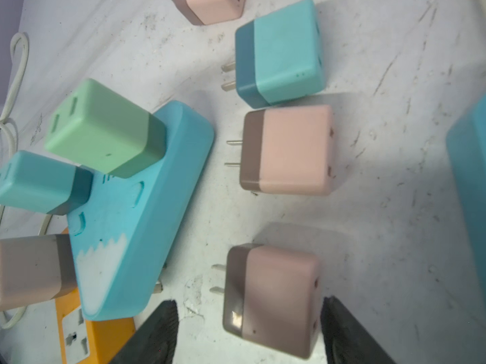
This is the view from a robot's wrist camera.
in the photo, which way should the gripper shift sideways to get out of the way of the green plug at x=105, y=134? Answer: right
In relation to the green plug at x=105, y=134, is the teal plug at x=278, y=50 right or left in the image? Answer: right
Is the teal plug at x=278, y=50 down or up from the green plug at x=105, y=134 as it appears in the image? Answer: up
